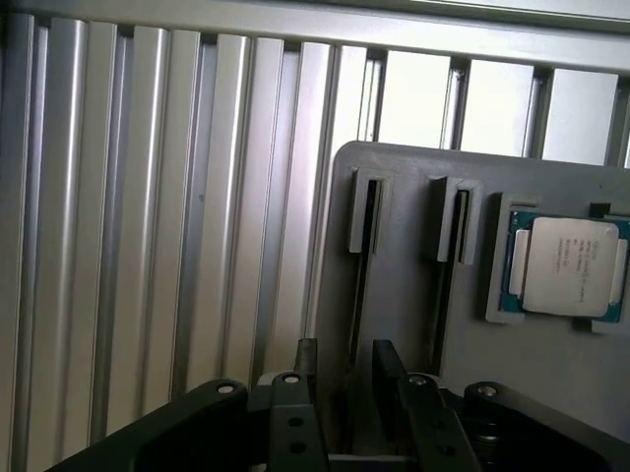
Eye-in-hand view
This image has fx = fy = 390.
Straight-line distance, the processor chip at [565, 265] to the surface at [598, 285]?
1.7 centimetres
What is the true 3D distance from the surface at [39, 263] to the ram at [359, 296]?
16.1 centimetres
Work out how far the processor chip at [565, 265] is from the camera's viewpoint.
16.6 centimetres
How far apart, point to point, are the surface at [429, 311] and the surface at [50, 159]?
19.9 centimetres
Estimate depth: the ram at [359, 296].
18.1 centimetres
